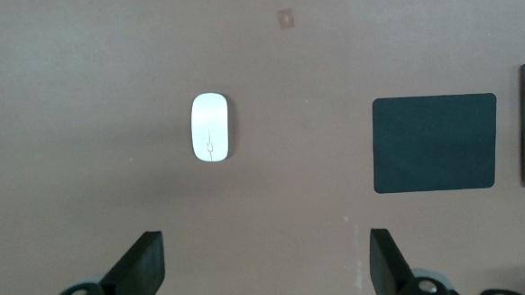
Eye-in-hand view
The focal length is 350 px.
how far r the fingers from the mouse near (210, 138)
Tell me briefly.
Straight-line range from the fingertips to the mouse near (210, 138): 42.0 centimeters.
